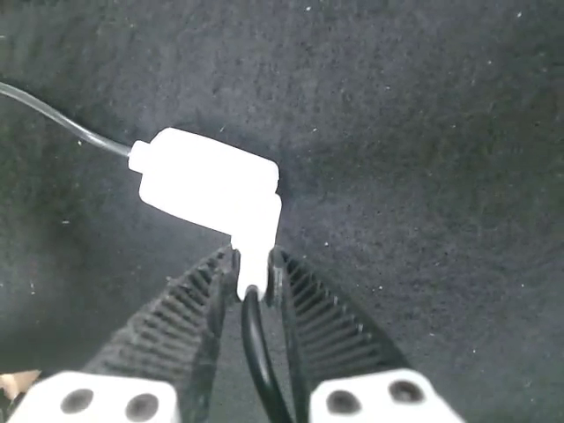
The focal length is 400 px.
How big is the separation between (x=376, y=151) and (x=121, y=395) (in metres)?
0.121

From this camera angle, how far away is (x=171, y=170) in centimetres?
15.1

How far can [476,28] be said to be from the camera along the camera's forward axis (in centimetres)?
13.8

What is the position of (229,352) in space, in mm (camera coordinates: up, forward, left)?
(-75, 206, 24)

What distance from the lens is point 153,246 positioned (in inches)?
7.19

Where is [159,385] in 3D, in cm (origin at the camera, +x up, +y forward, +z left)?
(-3.4, 7.6, 2.2)

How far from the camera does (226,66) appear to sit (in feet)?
0.488

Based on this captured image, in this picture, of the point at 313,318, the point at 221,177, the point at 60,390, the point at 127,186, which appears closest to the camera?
the point at 60,390

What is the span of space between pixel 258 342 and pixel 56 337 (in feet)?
0.496

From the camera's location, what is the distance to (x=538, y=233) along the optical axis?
6.55 inches

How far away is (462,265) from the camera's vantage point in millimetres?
175

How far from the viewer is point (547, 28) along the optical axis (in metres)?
0.136

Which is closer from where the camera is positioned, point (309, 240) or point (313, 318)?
point (313, 318)

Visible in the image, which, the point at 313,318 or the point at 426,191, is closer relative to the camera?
the point at 313,318

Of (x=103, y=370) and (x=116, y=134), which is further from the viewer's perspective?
(x=116, y=134)

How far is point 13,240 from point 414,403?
0.613ft

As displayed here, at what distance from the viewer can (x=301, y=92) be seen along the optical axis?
15.1cm

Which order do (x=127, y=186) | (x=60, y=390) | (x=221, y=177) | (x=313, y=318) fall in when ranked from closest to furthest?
(x=60, y=390), (x=313, y=318), (x=221, y=177), (x=127, y=186)

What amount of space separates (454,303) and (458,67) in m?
0.103

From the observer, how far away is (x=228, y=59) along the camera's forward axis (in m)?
0.148

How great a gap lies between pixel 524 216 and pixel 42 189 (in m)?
0.204

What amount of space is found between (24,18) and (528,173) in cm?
19.9

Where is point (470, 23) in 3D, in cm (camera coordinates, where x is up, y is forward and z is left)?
(6.2, 13.8, -6.6)
